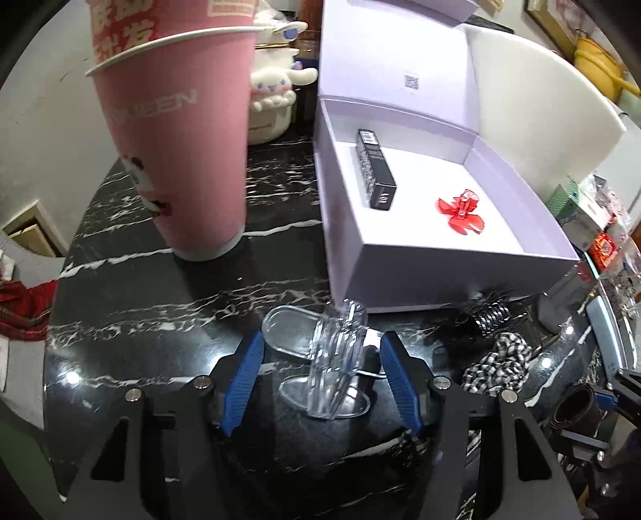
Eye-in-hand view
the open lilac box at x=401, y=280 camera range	12 cm.
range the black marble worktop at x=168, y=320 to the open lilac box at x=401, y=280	13 cm.
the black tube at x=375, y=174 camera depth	18 cm.
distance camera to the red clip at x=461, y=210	19 cm.
